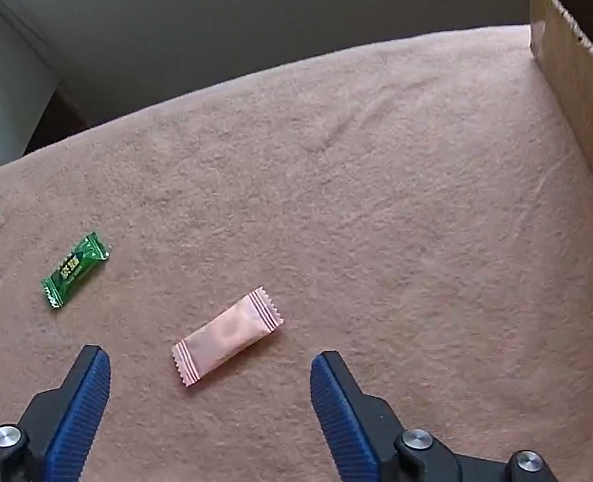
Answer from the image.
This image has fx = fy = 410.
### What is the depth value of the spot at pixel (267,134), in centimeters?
22.6 cm from the camera.

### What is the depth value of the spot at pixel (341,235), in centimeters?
18.1 cm from the camera.

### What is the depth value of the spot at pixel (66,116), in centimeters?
75.3 cm from the camera.

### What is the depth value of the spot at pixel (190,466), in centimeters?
14.5 cm from the camera.

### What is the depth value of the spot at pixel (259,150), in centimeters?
22.2 cm from the camera.

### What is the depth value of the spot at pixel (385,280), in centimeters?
16.5 cm from the camera.

